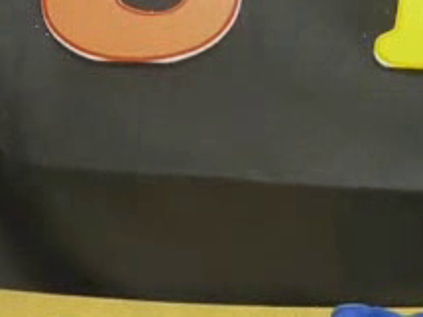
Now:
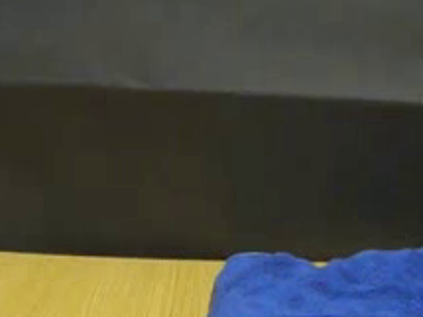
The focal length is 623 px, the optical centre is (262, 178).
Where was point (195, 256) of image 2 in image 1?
[308, 305]
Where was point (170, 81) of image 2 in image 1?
[292, 175]
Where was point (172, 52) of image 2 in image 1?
[293, 151]
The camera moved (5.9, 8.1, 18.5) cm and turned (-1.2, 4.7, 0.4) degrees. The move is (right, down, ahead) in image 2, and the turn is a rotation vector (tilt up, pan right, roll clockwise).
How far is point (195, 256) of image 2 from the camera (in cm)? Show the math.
In image 1: (308, 305)
Lens distortion: too large to triangulate
Depth by eye ≈ 58.4 cm
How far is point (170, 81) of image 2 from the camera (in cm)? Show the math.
In image 1: (292, 175)
Lens distortion: too large to triangulate
Depth by eye ≈ 55.8 cm
